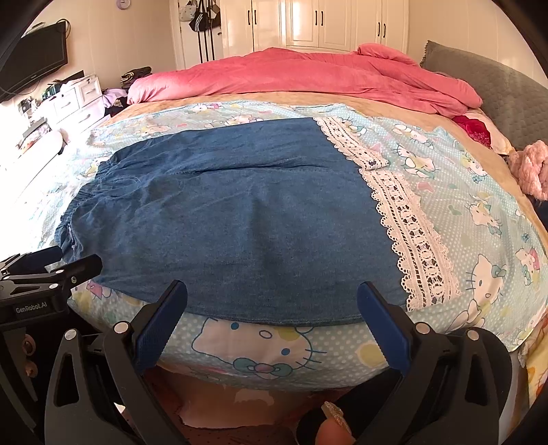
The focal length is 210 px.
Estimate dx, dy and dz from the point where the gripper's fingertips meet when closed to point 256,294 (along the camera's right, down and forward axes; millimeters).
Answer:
(-14, 19, 32)

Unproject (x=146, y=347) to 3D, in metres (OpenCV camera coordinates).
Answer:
(-0.048, 0.046, 0.059)

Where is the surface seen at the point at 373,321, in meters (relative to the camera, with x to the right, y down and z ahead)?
(0.049, 0.046, 0.085)

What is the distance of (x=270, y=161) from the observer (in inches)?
11.52

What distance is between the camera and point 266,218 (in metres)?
0.22

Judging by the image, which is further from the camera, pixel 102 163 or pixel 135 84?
pixel 135 84

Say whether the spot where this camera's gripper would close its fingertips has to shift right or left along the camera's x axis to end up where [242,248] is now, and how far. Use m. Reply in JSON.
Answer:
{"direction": "left", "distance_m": 0.028}

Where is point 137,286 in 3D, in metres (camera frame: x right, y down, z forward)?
(-0.132, 0.059, 0.168)

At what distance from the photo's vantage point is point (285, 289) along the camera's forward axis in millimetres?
164

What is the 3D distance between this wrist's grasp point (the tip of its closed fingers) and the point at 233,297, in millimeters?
52

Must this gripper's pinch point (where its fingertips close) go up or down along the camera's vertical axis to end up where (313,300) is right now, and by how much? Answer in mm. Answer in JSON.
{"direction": "down", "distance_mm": 23}

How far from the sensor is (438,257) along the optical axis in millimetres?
171

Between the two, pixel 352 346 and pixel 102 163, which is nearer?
pixel 352 346

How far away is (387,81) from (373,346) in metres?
1.05

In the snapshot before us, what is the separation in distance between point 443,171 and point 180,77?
36.85 inches

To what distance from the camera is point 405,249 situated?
180mm

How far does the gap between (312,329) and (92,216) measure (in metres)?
0.30

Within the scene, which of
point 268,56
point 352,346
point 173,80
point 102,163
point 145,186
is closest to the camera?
point 352,346

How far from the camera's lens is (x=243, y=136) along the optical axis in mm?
366

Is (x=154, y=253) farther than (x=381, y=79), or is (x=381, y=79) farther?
(x=381, y=79)

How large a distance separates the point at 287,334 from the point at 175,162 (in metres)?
0.30

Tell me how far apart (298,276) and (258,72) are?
0.78 m

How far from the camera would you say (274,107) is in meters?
0.47

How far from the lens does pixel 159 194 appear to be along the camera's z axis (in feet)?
0.80

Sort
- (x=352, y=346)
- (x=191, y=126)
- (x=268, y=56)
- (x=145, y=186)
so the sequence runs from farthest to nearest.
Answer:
(x=268, y=56) > (x=191, y=126) > (x=145, y=186) > (x=352, y=346)

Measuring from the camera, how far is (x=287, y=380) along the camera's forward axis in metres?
0.15

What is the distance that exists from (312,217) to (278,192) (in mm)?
54
